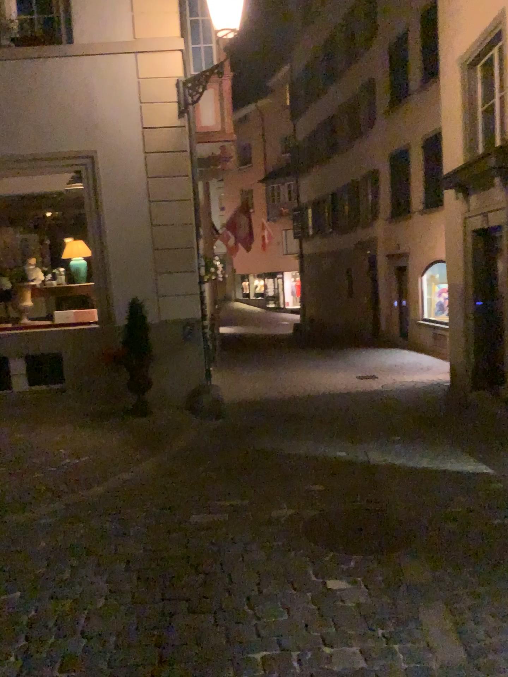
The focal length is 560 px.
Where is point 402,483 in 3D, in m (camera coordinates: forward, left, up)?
(4.45, -1.18, -1.21)

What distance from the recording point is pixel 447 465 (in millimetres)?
4652

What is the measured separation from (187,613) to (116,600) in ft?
1.33

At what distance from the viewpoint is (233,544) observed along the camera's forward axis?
3.48 m

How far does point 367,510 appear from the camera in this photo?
3994 millimetres

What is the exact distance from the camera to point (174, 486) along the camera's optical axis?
15.2 ft

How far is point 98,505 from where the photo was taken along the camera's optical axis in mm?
4242

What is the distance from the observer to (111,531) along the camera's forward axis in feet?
12.1

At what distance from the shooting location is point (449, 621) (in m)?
2.59

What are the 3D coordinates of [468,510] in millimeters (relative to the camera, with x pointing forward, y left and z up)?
(3855, -1475, -1228)

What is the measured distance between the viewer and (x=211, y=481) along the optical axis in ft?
15.5

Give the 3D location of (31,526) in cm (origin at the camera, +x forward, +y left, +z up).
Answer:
(383, 151, -133)

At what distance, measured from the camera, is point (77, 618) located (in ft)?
8.79

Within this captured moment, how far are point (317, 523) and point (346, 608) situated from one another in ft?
3.48
